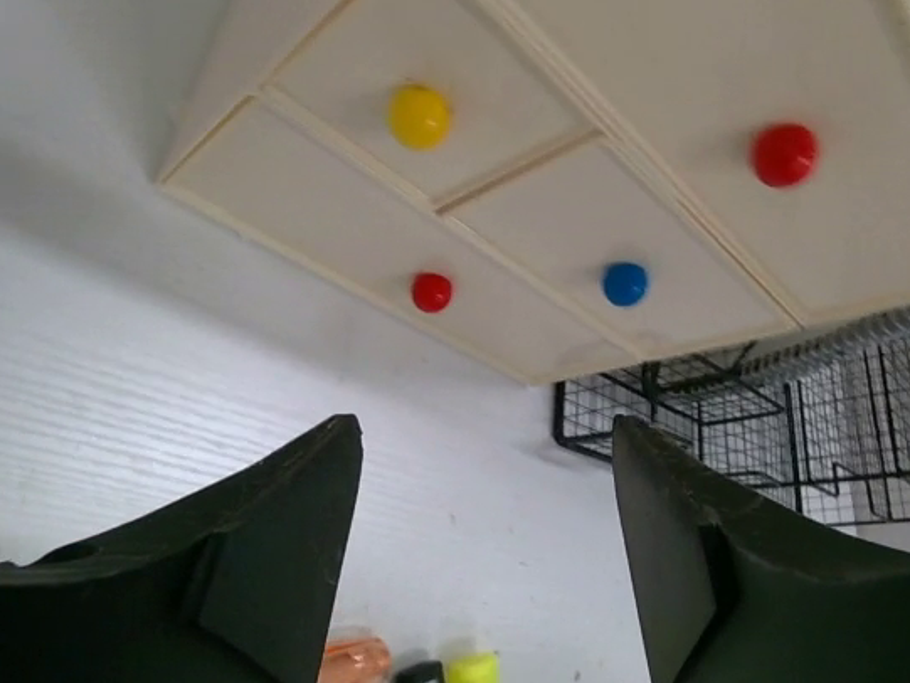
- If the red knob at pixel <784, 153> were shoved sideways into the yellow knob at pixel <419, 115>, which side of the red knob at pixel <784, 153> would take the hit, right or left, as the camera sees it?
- left
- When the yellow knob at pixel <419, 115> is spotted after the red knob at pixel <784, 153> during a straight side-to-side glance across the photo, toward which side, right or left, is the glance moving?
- left
